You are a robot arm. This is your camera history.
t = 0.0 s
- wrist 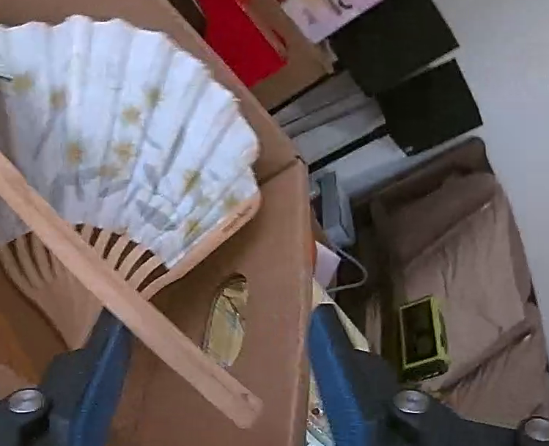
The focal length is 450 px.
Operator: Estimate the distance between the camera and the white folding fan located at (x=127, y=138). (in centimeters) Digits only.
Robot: 22.5
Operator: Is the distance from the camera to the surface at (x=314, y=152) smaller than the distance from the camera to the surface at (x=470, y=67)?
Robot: no
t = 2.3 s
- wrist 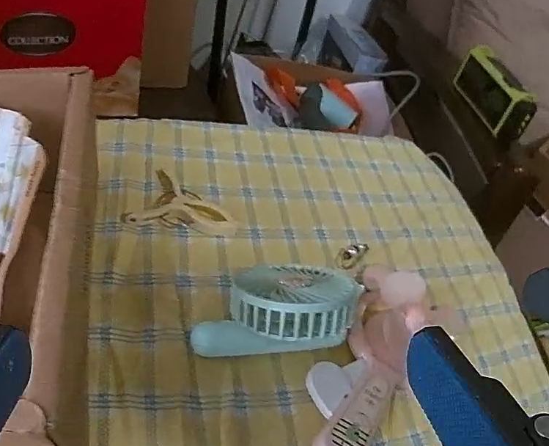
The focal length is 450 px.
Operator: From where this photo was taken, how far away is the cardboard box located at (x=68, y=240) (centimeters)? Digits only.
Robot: 18.6
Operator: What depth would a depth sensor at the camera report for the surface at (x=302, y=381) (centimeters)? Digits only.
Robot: 29.4
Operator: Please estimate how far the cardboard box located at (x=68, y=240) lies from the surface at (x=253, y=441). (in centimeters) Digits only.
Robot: 16.5
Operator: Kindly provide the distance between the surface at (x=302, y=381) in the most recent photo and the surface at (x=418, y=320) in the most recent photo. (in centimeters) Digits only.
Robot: 9.2
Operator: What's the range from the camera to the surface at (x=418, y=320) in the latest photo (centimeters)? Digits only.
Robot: 30.7
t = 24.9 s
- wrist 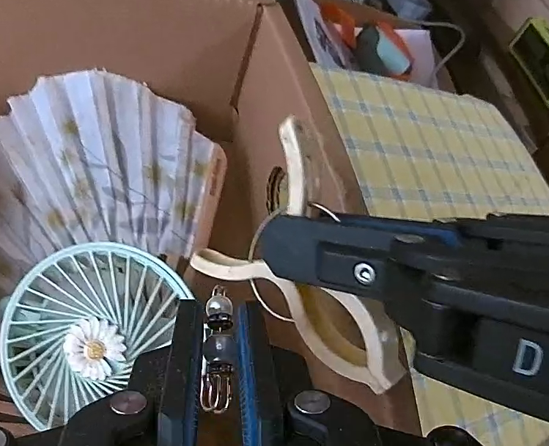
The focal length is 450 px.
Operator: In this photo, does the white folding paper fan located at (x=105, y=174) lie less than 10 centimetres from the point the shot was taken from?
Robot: no
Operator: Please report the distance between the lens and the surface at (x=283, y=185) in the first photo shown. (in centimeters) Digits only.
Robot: 30.0
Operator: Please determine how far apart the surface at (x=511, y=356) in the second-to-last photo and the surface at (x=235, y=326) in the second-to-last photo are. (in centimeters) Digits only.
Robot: 25.1
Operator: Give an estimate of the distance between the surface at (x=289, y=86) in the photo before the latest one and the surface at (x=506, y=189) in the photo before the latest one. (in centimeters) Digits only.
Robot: 42.6
